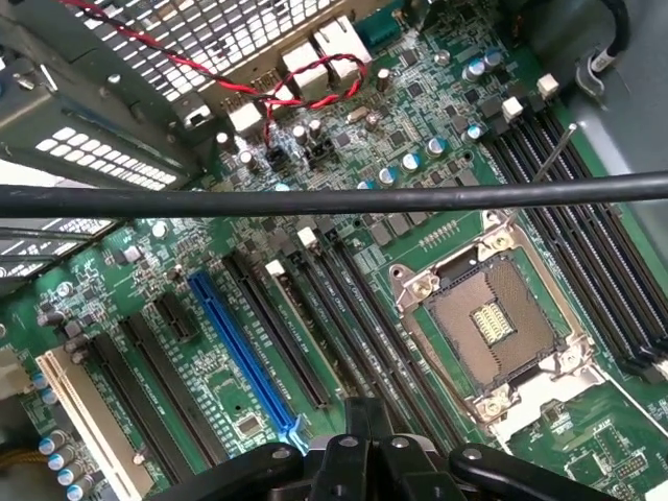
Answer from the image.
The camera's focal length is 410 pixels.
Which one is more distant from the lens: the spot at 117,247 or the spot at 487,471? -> spot at 117,247
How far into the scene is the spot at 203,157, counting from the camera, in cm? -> 21.3
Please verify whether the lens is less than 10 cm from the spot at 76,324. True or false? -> False.
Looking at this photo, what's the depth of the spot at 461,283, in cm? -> 21.0
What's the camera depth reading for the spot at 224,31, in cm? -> 15.2
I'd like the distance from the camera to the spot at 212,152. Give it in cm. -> 21.3
